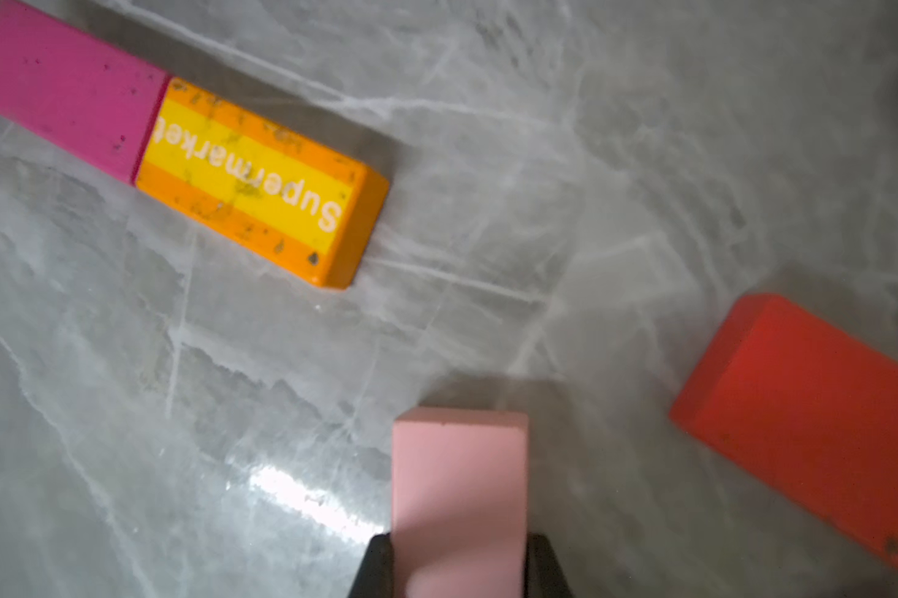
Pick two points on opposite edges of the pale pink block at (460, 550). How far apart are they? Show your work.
Actual span ≈ 2.8 cm
Opposite edges: (394, 550), (525, 551)
Span in pixels = sqrt((525 - 394)^2 + (551 - 550)^2) = 131 px
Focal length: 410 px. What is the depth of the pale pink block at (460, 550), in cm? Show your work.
Depth = focal length * actual span / span in pixels = 410 * 2.8 / 131 = 8.8 cm
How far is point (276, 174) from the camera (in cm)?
9.6
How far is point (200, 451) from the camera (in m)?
0.12
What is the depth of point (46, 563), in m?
0.13
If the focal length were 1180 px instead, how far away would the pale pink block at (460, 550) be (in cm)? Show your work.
Depth = focal length * actual span / span in pixels = 1180 * 2.8 / 131 = 25.2 cm
